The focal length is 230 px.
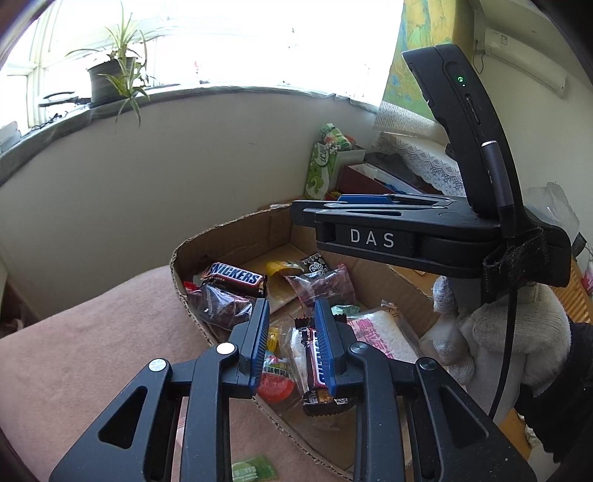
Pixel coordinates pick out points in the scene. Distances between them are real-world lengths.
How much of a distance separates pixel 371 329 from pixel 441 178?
3.225 ft

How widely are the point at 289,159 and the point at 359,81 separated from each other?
1556mm

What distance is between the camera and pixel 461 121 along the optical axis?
0.061 m

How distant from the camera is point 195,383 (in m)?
0.059

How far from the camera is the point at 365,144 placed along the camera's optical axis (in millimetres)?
990

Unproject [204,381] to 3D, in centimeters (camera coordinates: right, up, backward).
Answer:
(-2.9, -4.4, -6.1)

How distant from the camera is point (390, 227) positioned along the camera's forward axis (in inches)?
3.20

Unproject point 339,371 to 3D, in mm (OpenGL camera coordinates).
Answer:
(16, -44, -70)

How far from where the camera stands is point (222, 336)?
19.3cm

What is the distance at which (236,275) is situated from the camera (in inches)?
8.71

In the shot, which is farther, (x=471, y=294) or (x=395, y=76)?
(x=395, y=76)

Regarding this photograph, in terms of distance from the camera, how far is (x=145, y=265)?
2.107 feet

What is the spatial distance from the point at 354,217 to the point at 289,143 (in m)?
0.739

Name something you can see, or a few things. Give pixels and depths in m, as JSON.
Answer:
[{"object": "small dark bar", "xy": [315, 367], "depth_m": 0.141}]

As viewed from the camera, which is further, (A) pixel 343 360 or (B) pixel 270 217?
(B) pixel 270 217

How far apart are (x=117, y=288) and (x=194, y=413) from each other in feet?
0.854

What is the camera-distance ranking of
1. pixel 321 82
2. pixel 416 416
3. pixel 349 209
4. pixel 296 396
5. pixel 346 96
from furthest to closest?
pixel 321 82, pixel 346 96, pixel 296 396, pixel 349 209, pixel 416 416

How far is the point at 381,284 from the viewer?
229 mm
